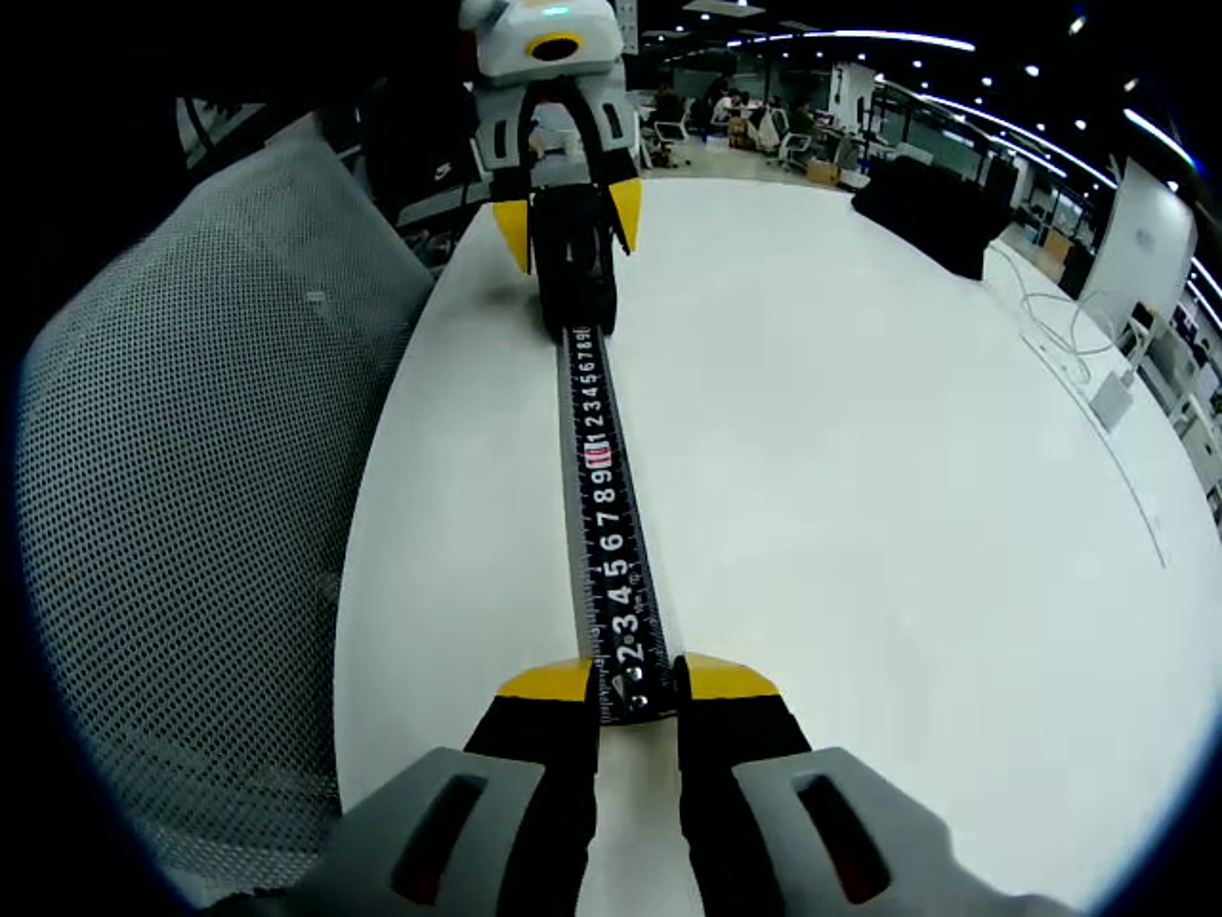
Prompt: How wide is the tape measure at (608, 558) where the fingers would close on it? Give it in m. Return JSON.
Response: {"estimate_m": 0.025}

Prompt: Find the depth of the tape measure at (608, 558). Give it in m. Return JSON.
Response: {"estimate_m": 0.138}

